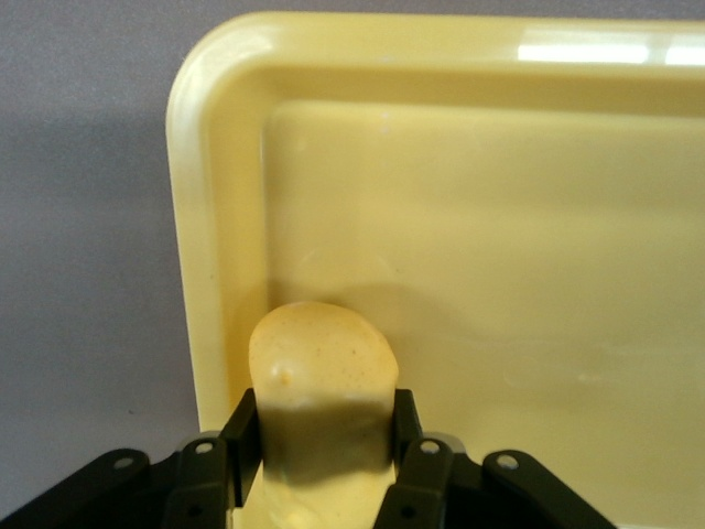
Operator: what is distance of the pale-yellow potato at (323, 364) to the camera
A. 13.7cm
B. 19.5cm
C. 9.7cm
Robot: A. 13.7cm
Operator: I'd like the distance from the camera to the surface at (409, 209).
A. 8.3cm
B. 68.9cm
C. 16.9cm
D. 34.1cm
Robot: C. 16.9cm
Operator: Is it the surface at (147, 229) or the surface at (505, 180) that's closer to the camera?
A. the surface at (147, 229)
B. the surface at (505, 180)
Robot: B. the surface at (505, 180)
